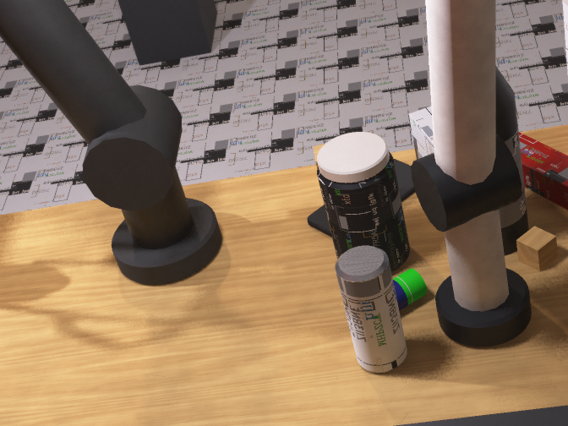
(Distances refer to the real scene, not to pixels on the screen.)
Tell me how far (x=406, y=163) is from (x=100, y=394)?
0.494 m

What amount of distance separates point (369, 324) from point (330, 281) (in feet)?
0.599

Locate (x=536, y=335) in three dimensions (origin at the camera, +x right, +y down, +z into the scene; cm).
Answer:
(25.9, 12.6, 116.3)

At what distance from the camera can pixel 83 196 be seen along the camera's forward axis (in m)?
2.765

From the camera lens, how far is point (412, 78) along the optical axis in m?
2.873

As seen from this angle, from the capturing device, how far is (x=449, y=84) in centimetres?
96.9

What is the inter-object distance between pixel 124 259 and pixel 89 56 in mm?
264

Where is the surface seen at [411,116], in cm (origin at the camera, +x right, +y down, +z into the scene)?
(15.8, -12.0, 140.2)

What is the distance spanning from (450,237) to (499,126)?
14.0cm

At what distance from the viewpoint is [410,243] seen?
132.2cm

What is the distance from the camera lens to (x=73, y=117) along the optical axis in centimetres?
125.0

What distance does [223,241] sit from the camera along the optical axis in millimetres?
1401

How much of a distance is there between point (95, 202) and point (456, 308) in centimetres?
57.6

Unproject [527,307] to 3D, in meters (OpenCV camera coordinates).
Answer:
(0.248, 0.096, 1.160)

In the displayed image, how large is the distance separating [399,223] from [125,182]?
1.024ft

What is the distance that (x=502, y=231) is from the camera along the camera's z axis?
1.249 metres

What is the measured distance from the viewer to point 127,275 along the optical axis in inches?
54.01

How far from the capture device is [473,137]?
1012 millimetres
